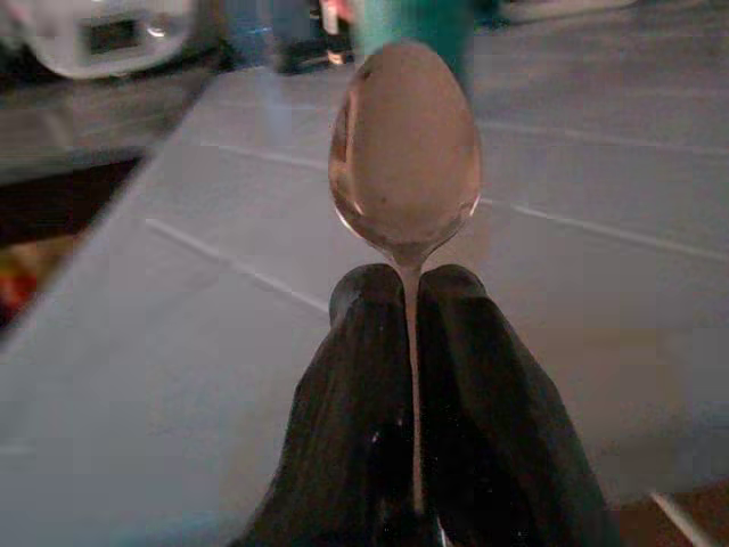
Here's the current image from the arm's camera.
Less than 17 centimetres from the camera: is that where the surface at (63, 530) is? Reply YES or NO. YES.
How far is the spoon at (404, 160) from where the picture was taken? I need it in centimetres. 11.7 centimetres.
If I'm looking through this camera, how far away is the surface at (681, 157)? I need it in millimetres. 260 millimetres.
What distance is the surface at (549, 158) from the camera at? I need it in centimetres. 28.3 centimetres.
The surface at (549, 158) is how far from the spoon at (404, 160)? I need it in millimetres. 198 millimetres.
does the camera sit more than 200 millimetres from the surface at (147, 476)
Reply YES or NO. NO.
